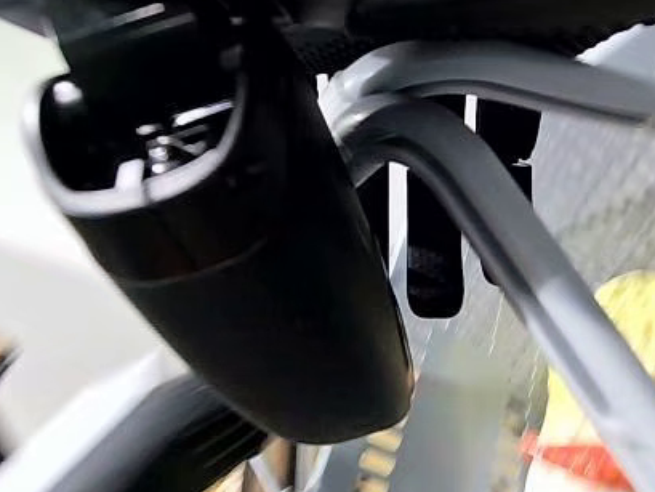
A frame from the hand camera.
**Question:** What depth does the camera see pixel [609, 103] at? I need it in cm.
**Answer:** I'd estimate 8.1 cm.

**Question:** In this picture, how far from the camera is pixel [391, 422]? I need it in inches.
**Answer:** Close to 3.7 in.

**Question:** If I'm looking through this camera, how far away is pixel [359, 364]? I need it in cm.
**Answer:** It's 8.0 cm away.

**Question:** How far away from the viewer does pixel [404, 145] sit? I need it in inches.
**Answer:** 3.0 in.

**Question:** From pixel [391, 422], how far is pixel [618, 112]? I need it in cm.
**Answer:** Estimated: 7.3 cm.

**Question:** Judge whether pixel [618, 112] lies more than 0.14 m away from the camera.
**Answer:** No.

